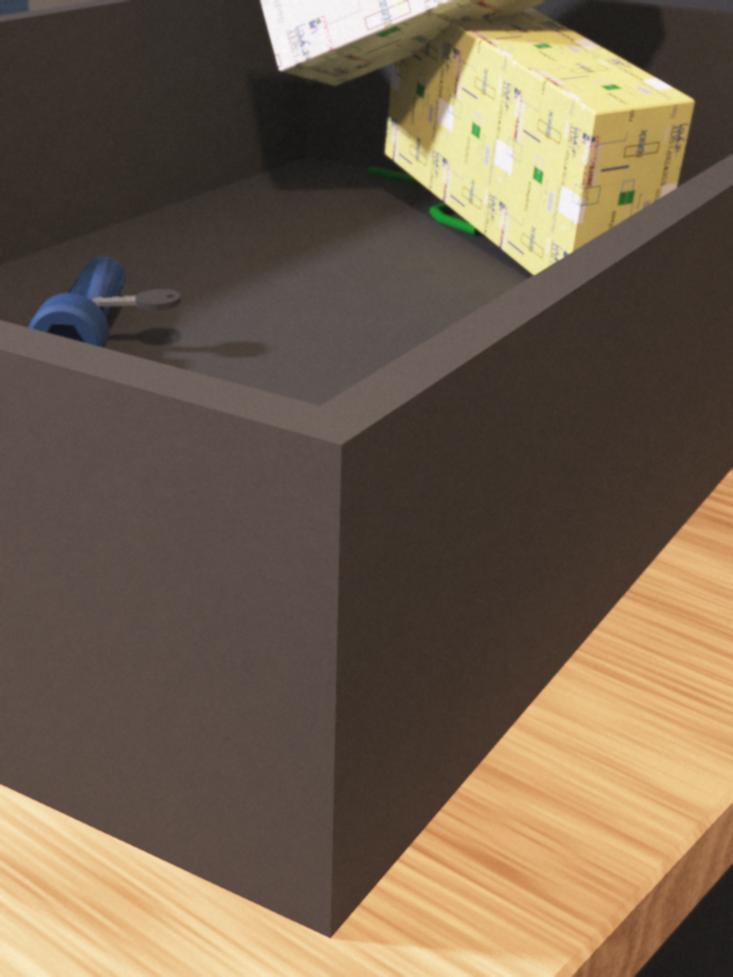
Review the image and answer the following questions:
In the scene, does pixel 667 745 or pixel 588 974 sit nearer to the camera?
pixel 588 974

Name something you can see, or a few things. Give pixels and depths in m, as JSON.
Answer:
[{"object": "key", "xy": [144, 300], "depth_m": 0.596}, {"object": "bolt", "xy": [80, 305], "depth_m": 0.575}]

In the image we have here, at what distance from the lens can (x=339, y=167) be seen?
912 millimetres

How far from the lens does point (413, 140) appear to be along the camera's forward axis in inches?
31.01

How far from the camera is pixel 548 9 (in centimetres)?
81.1

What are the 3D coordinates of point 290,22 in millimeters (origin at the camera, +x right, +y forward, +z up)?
(-39, 724, 241)

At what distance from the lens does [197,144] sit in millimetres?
828

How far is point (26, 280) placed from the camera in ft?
2.273

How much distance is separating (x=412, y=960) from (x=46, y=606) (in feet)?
0.369

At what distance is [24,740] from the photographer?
34.0 cm

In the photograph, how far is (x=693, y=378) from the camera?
1.475 ft

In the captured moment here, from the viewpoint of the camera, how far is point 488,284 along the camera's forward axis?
0.706m

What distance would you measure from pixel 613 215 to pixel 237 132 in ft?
0.939

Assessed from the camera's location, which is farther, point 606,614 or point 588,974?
point 606,614

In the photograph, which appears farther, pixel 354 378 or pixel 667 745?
pixel 354 378

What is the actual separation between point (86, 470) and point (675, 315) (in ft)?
0.653

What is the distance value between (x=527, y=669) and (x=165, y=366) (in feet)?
0.479

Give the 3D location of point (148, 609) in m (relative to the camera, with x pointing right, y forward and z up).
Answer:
(-0.046, 0.299, -0.026)
